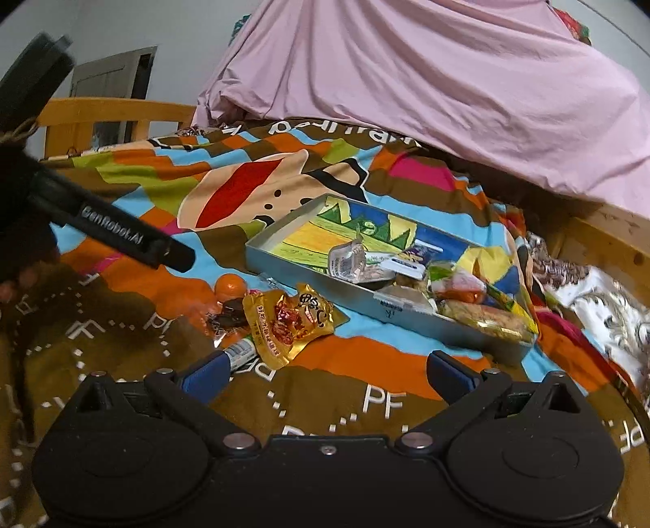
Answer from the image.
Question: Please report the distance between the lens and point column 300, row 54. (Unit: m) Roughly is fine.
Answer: 0.80 meters

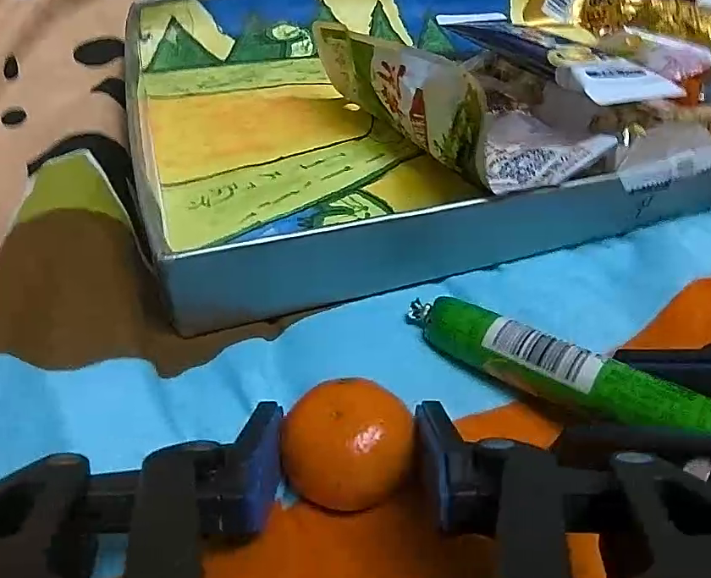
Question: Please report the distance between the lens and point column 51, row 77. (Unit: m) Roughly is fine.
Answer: 0.30 meters

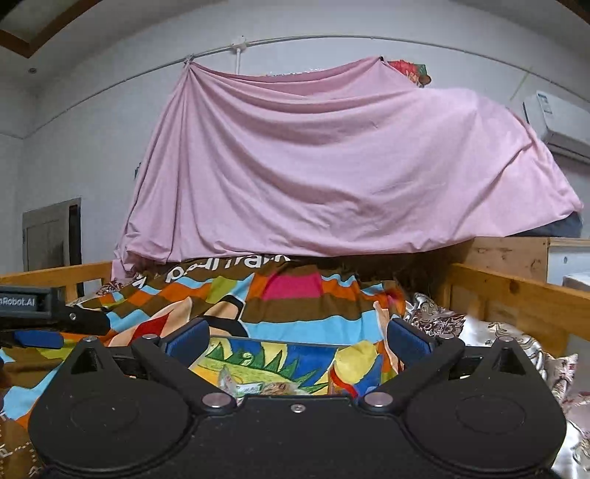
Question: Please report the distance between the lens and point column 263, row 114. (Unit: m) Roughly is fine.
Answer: 0.87 meters

